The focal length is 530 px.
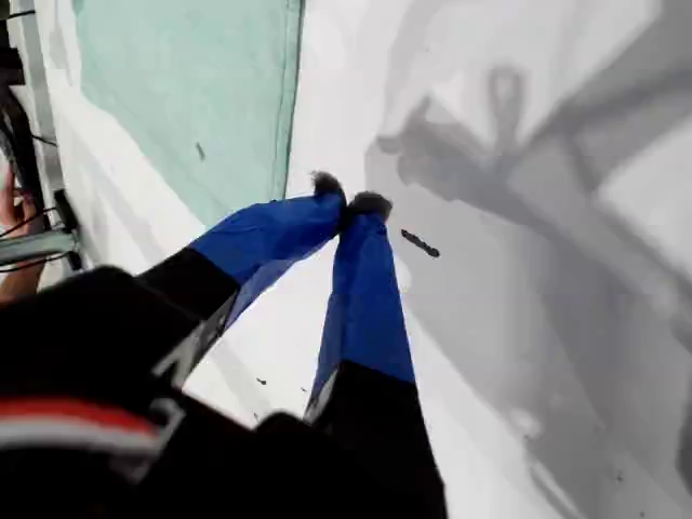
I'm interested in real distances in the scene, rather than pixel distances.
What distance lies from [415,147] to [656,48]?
0.241ft

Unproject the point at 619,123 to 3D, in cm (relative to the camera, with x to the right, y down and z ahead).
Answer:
(6.7, -3.3, 12.9)

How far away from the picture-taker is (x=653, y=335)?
0.445ft

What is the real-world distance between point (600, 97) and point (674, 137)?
0.019m

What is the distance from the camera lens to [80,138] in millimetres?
428

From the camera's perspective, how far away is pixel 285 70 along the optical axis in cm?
21.2

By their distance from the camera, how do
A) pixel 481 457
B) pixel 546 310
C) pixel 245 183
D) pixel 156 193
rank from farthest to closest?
pixel 156 193 → pixel 245 183 → pixel 481 457 → pixel 546 310

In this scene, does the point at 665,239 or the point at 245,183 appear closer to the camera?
the point at 665,239

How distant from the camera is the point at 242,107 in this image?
239 millimetres

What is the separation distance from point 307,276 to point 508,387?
102 mm

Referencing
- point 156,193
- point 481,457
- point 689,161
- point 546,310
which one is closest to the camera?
point 689,161

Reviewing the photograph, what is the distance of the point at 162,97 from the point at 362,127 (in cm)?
15.5

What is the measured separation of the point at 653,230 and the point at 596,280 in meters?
0.020

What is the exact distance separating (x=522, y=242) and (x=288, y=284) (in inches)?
4.94

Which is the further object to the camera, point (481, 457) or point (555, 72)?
point (481, 457)

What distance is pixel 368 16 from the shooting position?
6.93 inches

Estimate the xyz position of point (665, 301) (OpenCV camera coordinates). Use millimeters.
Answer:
(79, 10, 131)

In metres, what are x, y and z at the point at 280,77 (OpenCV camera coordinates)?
(-0.025, -0.074, 0.215)

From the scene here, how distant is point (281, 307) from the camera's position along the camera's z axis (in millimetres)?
262

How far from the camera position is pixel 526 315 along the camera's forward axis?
0.528 ft

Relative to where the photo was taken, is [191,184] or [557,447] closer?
[557,447]

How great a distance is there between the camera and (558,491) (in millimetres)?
169

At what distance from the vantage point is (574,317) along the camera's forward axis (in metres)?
0.150
